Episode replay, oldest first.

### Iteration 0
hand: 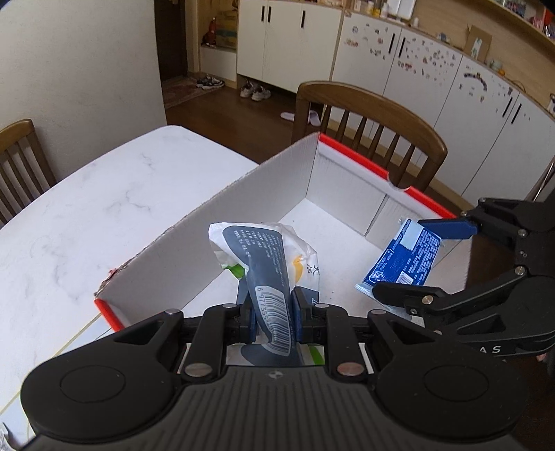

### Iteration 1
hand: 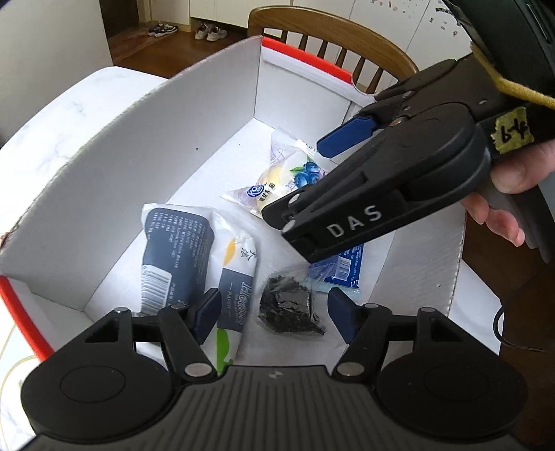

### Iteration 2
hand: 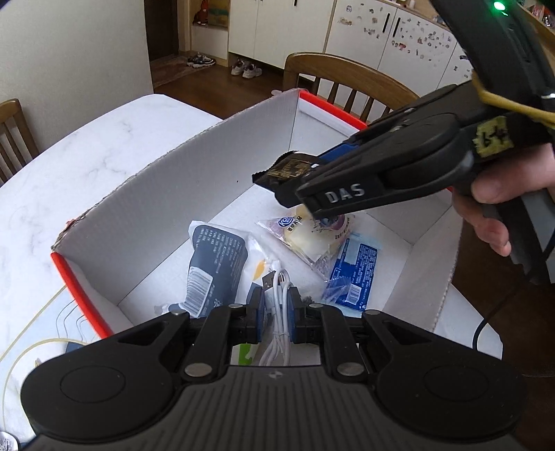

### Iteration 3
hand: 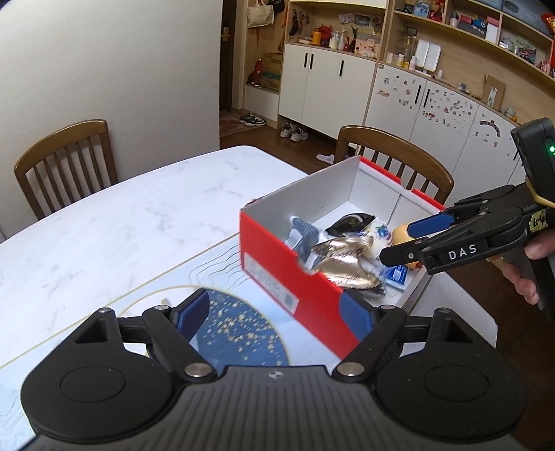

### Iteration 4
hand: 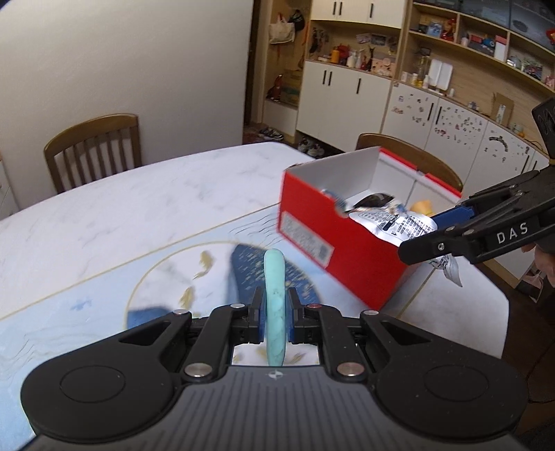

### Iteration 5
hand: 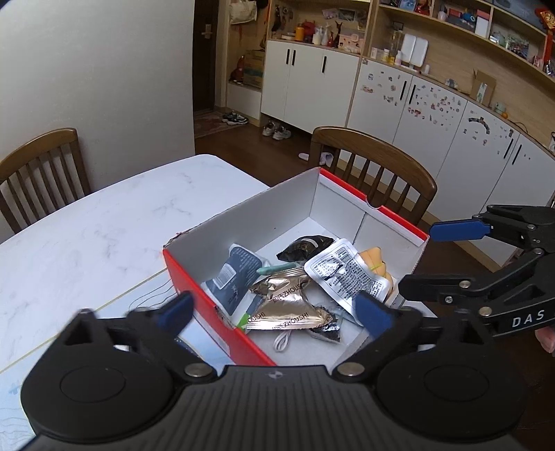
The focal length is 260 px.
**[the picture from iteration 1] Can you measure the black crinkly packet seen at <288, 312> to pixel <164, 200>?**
approx 0.145m

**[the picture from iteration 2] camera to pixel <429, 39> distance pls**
0.999m from the camera.

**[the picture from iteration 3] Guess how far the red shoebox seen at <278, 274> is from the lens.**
It's about 0.307m away.

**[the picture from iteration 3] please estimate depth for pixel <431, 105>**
Depth: 1.416m.

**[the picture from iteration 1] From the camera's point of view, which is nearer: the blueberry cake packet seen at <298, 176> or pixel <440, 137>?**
Pixel <440, 137> is in front.

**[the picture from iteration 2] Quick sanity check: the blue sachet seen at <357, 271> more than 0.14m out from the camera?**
Yes.

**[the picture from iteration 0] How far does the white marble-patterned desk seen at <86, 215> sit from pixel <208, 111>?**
1.997m

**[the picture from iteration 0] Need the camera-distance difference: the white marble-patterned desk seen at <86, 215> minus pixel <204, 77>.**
-2.011m, approximately.

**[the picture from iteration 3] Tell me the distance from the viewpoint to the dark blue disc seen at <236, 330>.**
The camera is 0.309m from the dark blue disc seen at <236, 330>.

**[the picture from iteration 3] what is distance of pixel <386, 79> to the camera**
About 1.570m from the camera.

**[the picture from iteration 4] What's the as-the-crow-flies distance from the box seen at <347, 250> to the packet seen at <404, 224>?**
Estimated: 0.119m.

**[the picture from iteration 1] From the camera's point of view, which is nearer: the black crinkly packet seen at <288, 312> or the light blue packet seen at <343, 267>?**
Going with the black crinkly packet.

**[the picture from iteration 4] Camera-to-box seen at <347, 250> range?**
I'd say 0.316m.

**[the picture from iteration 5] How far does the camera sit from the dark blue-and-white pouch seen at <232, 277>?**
The dark blue-and-white pouch seen at <232, 277> sits about 0.293m away.

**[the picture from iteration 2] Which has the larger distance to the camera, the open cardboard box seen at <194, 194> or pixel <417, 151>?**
The open cardboard box seen at <194, 194> is more distant.

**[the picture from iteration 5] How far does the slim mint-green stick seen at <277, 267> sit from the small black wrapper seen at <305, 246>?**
The distance is about 0.053m.

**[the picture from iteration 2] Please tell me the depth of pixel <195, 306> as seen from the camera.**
The camera is 0.155m from pixel <195, 306>.

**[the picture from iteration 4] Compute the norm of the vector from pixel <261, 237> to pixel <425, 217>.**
It's about 0.254m.

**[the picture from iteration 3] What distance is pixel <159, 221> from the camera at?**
That's 0.437m.

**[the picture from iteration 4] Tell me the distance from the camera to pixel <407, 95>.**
Roughly 1.617m from the viewpoint.

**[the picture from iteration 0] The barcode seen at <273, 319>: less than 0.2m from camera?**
Yes.

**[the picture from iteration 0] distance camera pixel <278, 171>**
I'd say 0.263m.

